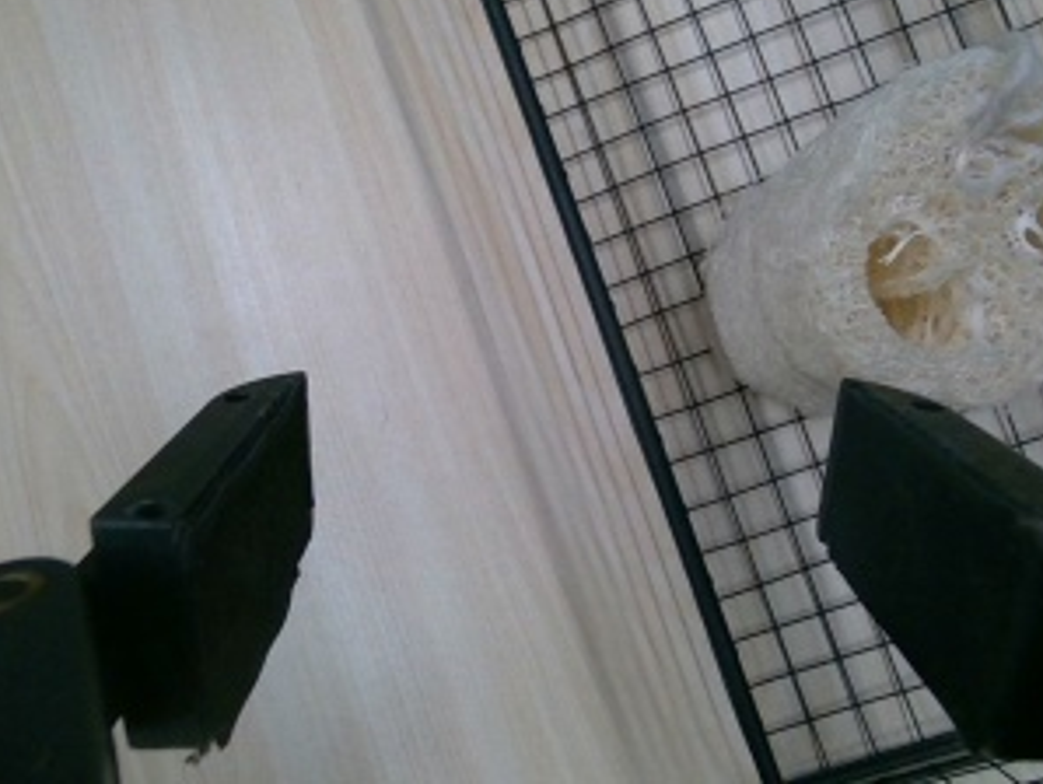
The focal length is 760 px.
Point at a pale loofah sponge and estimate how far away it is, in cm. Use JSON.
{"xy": [929, 264], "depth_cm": 13.5}
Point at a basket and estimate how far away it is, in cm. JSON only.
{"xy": [691, 50], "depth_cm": 21.9}
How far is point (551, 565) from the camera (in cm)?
21.7
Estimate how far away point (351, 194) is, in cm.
23.0
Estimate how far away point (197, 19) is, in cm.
23.9
